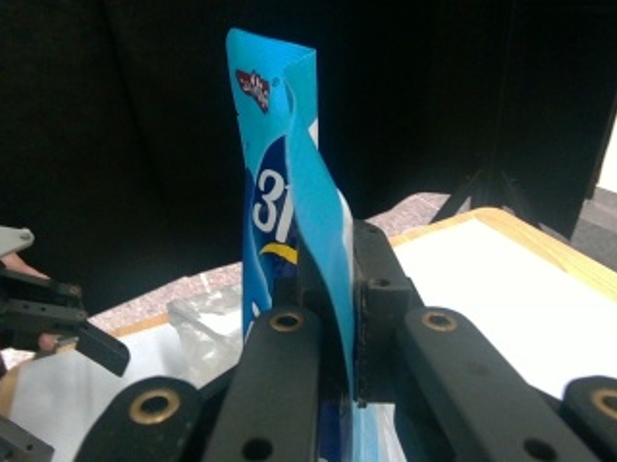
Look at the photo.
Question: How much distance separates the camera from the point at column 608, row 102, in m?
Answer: 1.071

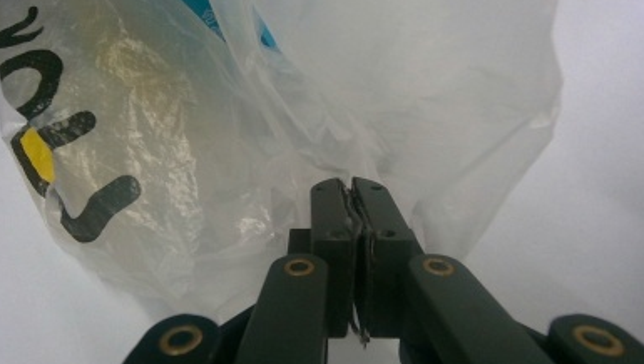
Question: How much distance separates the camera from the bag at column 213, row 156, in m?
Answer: 0.141

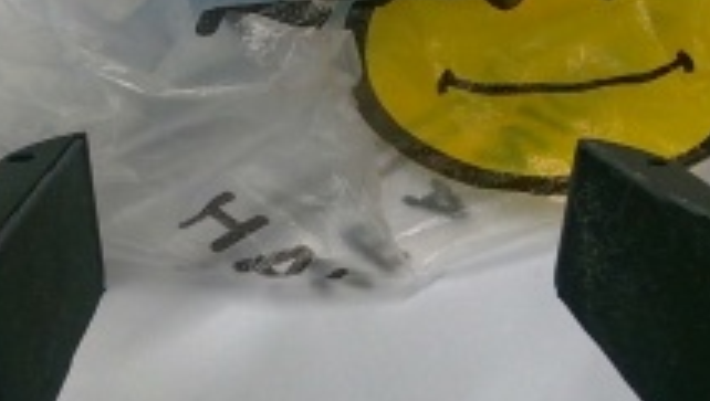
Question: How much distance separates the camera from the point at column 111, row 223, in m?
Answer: 0.170

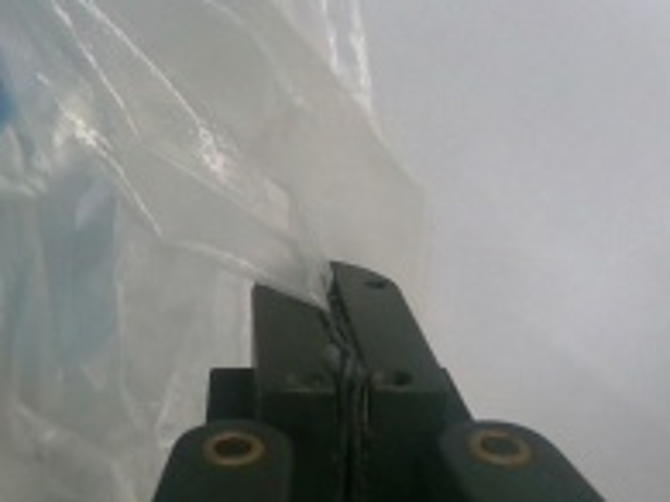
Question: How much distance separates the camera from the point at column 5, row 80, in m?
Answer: 0.156

